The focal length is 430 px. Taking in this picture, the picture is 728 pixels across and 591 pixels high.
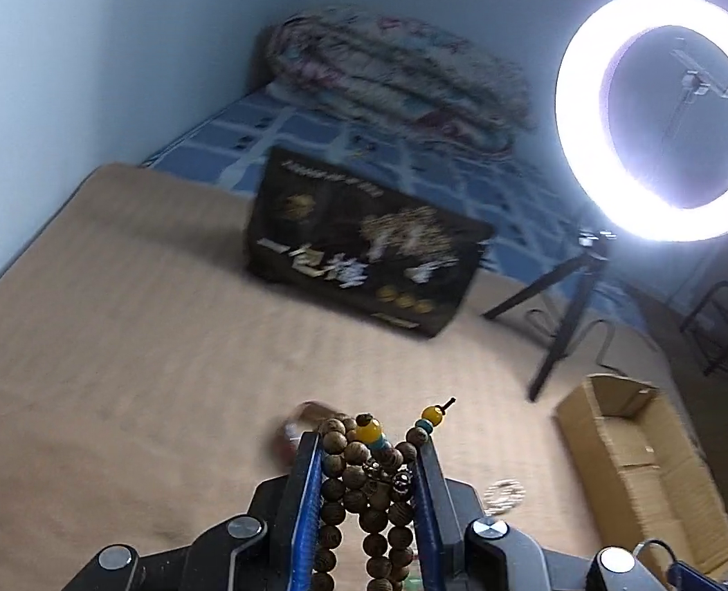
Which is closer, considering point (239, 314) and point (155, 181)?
point (239, 314)

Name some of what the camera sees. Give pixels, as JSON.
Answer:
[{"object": "wooden bead necklace", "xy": [362, 525]}]

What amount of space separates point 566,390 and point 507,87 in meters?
0.83

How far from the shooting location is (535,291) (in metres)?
0.49

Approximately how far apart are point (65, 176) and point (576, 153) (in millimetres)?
559

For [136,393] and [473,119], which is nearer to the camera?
[136,393]

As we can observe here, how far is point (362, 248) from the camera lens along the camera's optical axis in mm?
421

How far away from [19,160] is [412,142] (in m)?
0.94

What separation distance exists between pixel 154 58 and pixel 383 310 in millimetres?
507

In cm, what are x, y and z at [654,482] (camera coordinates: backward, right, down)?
(-39.4, 35.9, 21.8)

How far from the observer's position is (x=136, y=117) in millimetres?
537

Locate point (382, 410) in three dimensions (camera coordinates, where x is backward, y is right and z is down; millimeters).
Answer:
(-366, 16, 101)

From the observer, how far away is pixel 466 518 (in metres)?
0.08

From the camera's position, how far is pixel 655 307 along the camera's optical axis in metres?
1.80

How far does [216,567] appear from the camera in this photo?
5.8 cm

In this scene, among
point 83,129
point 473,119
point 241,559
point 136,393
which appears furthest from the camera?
point 473,119

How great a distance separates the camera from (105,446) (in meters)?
0.25

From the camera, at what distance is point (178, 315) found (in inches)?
14.55
